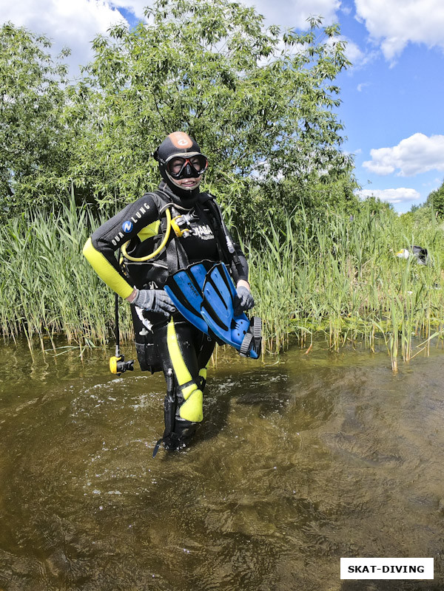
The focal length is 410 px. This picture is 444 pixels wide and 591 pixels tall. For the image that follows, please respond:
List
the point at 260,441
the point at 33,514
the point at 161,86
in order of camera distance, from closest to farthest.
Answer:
the point at 33,514 → the point at 260,441 → the point at 161,86

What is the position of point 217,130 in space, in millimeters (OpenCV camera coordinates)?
(-66, -2284, 5695)

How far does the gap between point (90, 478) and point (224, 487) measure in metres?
0.79

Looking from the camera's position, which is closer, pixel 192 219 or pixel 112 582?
pixel 112 582

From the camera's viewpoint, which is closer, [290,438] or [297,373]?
[290,438]

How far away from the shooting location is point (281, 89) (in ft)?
18.1

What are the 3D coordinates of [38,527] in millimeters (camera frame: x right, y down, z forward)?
(-886, 1123, 1996)

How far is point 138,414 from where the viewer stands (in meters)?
3.20

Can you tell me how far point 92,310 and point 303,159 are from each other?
150 inches

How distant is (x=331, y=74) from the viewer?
611cm

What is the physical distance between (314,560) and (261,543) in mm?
240

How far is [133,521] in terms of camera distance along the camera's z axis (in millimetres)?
2000

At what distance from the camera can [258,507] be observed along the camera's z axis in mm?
2059

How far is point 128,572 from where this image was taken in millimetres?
1697

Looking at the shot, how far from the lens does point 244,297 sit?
2613mm

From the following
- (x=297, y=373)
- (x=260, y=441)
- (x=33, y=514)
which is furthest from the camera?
(x=297, y=373)

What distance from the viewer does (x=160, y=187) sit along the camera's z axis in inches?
102

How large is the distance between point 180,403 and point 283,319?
242 cm

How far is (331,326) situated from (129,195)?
3190mm

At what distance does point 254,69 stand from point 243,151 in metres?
1.18

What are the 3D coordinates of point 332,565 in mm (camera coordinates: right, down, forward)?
(450, 1100, 1678)

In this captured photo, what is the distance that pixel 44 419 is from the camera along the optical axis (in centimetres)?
319

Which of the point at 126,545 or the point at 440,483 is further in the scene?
the point at 440,483
